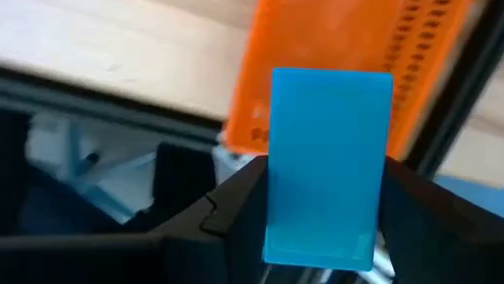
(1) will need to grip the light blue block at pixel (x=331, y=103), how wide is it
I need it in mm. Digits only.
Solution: 32
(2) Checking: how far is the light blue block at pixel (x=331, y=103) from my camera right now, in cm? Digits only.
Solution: 8.8
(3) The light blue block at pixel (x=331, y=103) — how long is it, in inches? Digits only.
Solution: 2.2
